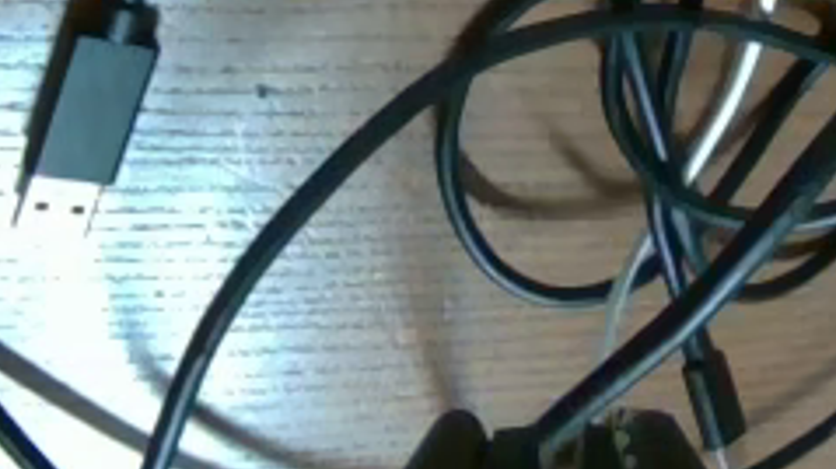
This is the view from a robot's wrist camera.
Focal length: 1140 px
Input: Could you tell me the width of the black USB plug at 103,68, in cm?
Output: 1.4cm, roughly.
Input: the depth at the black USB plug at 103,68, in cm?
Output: 18.7cm from the camera.
